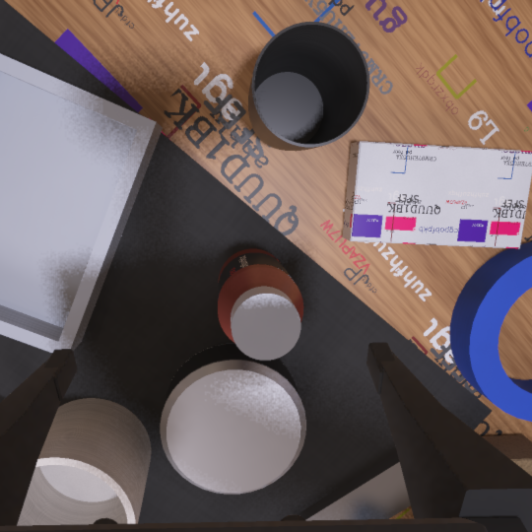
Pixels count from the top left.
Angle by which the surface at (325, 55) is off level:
88°
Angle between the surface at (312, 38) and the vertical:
1°
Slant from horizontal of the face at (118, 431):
88°
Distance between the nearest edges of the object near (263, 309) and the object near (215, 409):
0.7 inches
